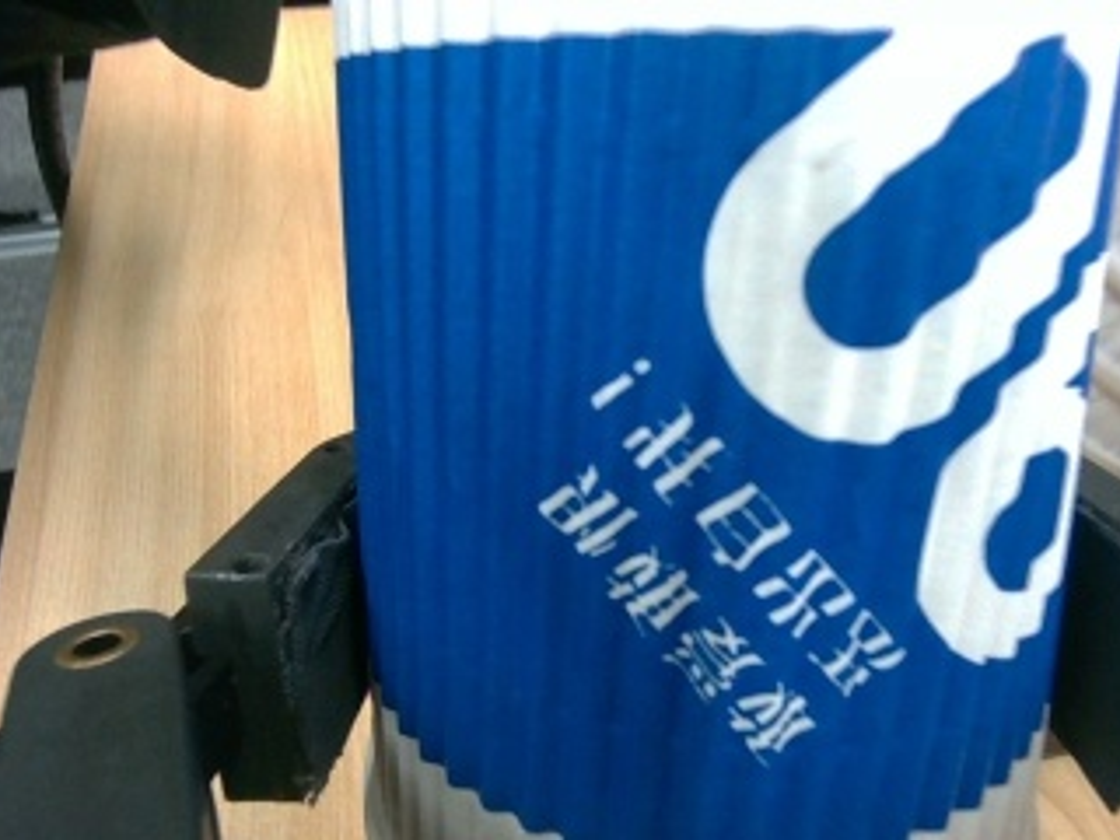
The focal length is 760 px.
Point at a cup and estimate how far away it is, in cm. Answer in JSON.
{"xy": [719, 421], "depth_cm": 5.0}
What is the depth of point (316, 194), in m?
0.32
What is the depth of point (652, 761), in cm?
5.8
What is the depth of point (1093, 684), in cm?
7.4
